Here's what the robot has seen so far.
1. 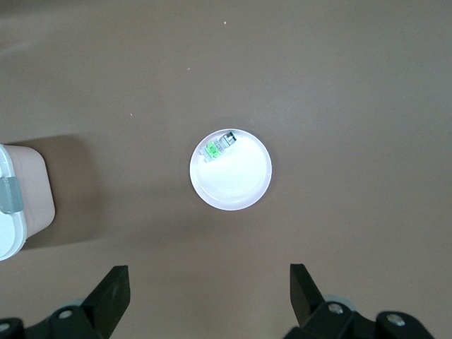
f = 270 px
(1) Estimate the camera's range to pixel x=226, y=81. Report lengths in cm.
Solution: 61.3 centimeters.
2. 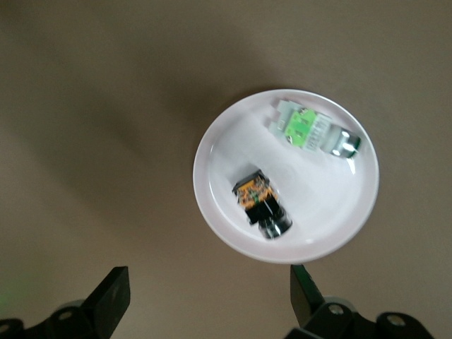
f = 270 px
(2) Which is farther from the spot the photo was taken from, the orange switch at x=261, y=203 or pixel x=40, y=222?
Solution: Pixel x=40, y=222.
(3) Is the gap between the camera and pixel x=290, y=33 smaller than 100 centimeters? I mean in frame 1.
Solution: Yes.
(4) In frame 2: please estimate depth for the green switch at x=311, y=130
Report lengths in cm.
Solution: 24.7 centimeters.
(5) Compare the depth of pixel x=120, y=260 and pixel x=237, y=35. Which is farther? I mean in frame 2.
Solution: Pixel x=120, y=260.
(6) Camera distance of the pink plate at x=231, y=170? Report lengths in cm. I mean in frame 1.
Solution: 63.0 centimeters.
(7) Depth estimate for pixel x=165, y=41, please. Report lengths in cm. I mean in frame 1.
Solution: 60.7 centimeters.
